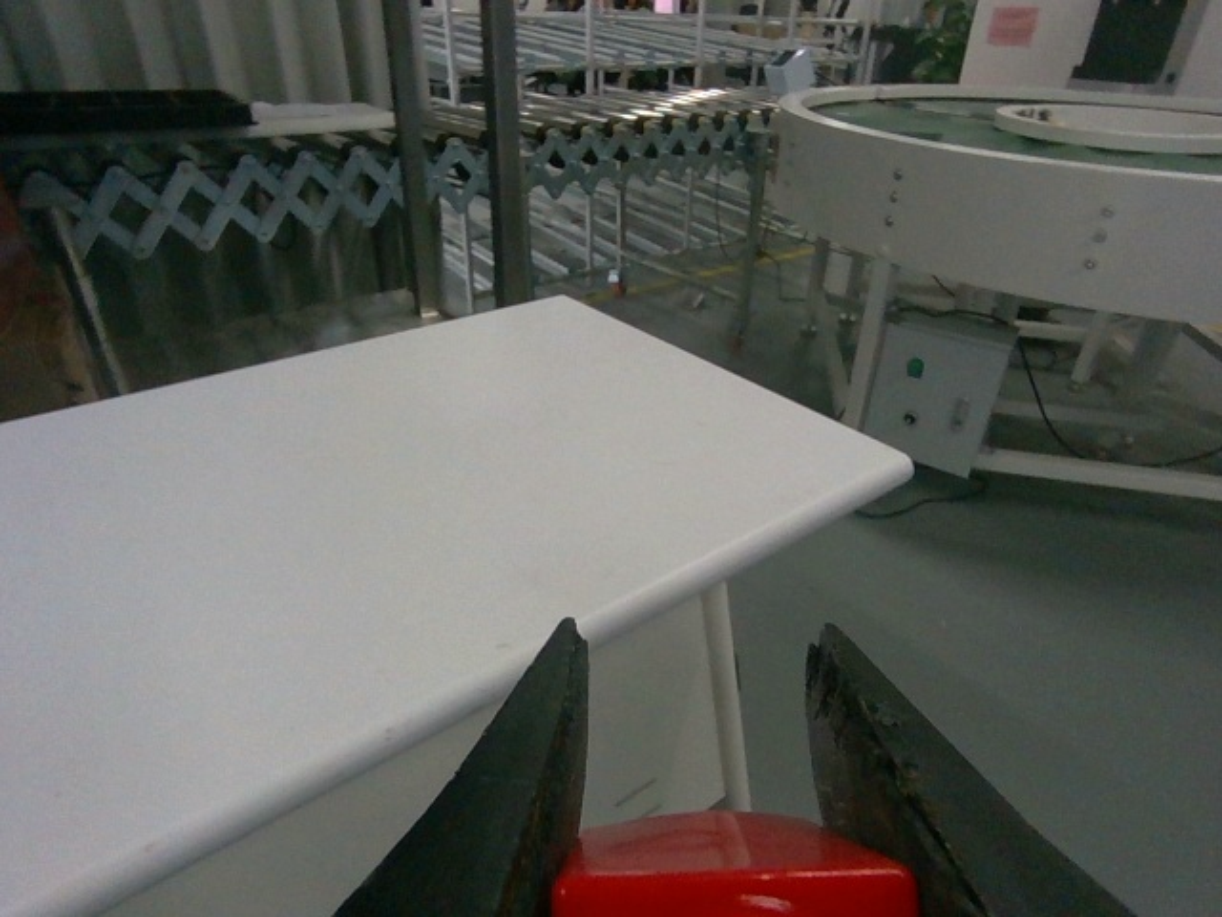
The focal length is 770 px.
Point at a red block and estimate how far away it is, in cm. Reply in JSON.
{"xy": [736, 881], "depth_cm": 6.5}
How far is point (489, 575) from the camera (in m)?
0.478
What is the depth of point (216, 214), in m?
1.526
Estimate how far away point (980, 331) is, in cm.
160.4
